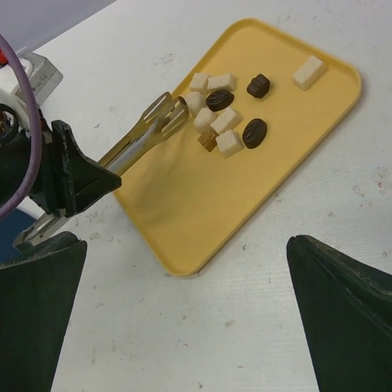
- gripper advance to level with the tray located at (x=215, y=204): 181 mm
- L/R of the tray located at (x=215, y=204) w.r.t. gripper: Right
